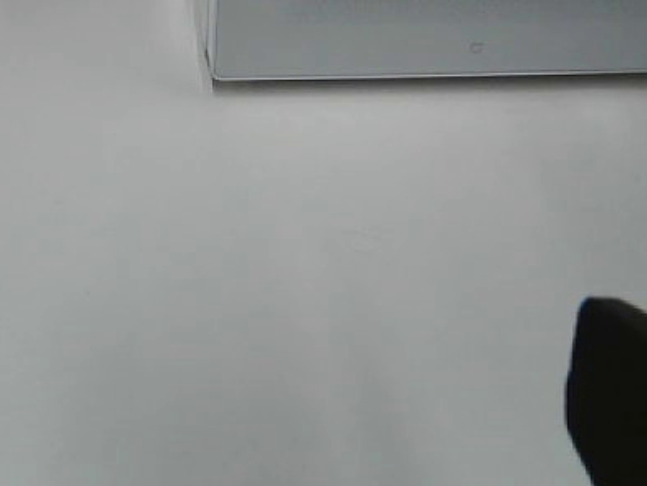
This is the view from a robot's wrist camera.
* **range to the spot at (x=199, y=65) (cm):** 55
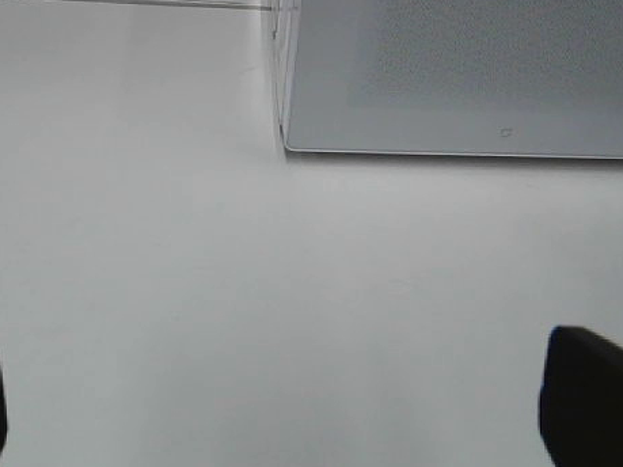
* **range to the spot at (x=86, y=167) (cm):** 52
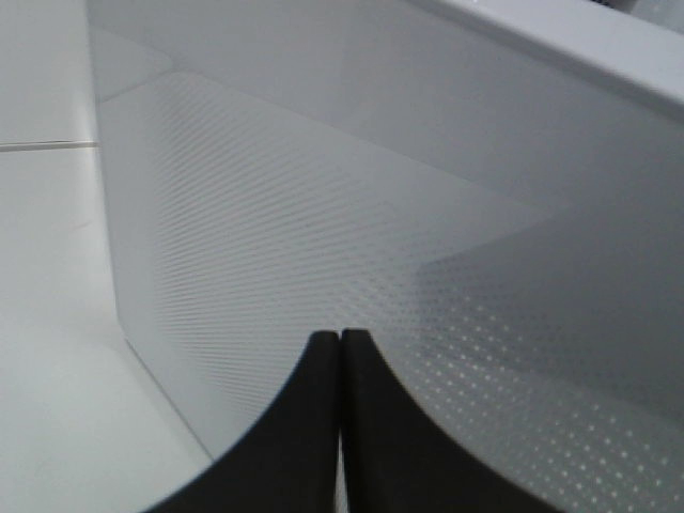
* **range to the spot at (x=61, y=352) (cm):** 32
